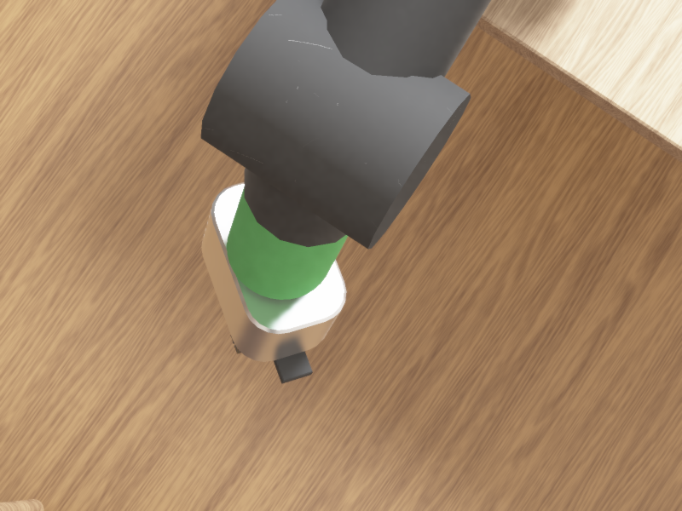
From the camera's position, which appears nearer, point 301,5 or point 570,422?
point 301,5

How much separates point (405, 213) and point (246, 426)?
0.364 meters

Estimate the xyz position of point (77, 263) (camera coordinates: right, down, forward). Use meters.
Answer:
(-0.363, 0.011, 1.879)

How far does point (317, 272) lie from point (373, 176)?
0.466ft

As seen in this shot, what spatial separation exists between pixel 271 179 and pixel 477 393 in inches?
52.67

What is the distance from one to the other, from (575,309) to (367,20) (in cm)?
139.1

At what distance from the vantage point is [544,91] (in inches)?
75.55

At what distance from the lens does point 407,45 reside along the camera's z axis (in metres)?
0.527

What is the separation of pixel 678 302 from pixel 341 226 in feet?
4.610

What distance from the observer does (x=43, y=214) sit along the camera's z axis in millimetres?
1890

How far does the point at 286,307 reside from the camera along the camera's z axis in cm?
68.6

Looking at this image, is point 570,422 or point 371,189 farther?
point 570,422

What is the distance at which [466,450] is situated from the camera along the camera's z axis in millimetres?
1842

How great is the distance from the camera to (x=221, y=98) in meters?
0.532

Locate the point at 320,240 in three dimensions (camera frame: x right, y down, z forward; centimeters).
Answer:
(-0.9, -0.7, 60.9)

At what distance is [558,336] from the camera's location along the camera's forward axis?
1.866 m

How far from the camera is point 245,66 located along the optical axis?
52.6cm

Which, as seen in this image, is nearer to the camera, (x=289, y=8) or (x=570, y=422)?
(x=289, y=8)

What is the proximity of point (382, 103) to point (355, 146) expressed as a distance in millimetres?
19

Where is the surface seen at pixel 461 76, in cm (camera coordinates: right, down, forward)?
(17.0, -25.2, 192.2)

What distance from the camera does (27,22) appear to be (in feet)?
6.340
